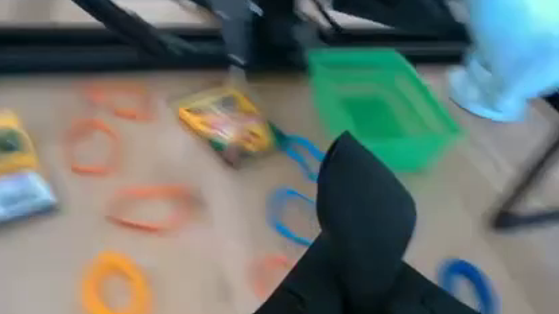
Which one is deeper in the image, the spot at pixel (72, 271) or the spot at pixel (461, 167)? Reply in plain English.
I think the spot at pixel (461, 167).
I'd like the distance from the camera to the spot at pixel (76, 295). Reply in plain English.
12.1 inches from the camera.
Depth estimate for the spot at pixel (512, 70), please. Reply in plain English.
Somewhere near 19.2 inches.
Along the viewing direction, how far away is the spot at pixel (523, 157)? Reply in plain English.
Looks like 19.1 inches.
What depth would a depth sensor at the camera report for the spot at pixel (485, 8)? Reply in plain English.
The depth is 18.1 inches.
